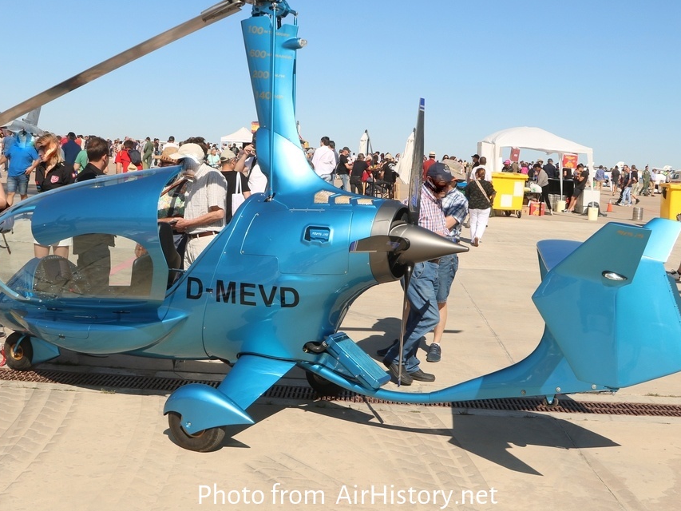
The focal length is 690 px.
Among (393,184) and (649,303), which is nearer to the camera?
(649,303)

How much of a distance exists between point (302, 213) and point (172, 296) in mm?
1108

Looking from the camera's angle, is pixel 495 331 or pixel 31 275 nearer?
pixel 31 275

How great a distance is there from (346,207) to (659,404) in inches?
122

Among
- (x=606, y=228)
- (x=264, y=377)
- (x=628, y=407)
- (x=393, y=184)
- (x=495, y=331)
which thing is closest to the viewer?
(x=606, y=228)

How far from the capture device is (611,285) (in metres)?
3.67

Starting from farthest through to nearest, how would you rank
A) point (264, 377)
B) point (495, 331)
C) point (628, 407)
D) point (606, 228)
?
1. point (495, 331)
2. point (628, 407)
3. point (264, 377)
4. point (606, 228)

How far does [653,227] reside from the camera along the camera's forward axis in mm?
3884

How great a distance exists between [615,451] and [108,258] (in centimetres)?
372

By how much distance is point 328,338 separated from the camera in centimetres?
469

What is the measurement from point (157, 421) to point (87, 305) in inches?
39.3

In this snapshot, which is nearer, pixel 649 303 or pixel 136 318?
pixel 649 303

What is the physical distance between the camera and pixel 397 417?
5090 mm

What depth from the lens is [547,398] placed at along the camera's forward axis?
424cm

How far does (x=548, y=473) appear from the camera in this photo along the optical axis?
4.26 meters

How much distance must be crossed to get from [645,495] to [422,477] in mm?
1287

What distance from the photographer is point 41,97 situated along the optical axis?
487cm

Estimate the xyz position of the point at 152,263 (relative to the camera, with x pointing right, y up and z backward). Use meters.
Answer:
(-1.26, -0.06, -4.68)

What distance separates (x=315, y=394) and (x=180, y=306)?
1.35 m

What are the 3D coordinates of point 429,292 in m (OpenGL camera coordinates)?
(0.74, -0.31, -5.82)

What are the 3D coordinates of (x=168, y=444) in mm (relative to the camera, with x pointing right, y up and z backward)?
(-1108, -1219, -4488)

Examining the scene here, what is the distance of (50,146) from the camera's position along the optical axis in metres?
7.37

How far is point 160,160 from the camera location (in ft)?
21.0
